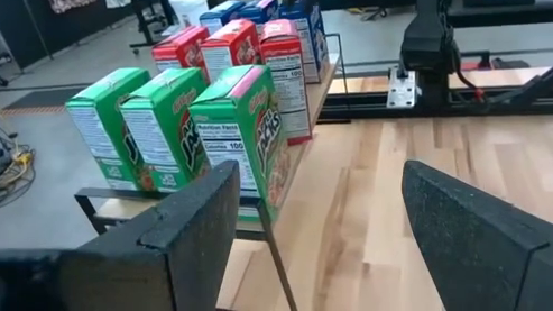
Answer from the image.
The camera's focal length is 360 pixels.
the red carton seen at (282, 54) left-right relation to gripper = left
the red carton seen at (282, 54) distance to camera = 364 mm
the green box seen at (92, 107) distance along gripper axis = 207 mm
the red box seen at (230, 47) depth estimate = 400 mm
